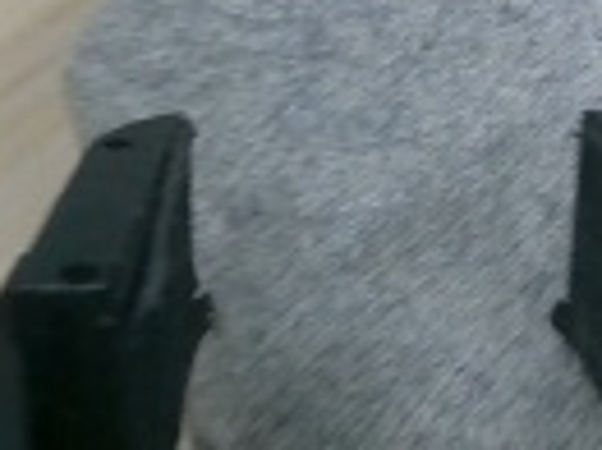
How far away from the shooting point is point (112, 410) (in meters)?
0.078

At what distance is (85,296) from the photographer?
7.5 centimetres

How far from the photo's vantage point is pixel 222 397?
0.129 meters

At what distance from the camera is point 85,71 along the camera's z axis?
6.58 inches

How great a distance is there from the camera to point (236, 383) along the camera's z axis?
129 mm

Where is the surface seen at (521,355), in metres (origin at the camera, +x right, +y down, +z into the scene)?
(0.026, 0.015, 0.121)

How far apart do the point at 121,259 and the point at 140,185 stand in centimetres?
1.4

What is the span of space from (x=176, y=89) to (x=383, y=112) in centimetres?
3.4

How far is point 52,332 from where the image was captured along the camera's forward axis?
3.00 inches

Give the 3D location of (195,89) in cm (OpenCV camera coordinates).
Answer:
(-1.7, -2.2, 16.0)

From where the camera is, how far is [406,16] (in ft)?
0.522

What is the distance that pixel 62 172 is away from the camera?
17.2 centimetres

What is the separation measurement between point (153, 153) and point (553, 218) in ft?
0.163

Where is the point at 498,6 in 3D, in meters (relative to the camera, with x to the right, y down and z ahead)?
(0.032, -0.036, 0.159)

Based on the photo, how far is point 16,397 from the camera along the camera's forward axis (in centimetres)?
6.9

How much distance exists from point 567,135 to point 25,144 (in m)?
0.092
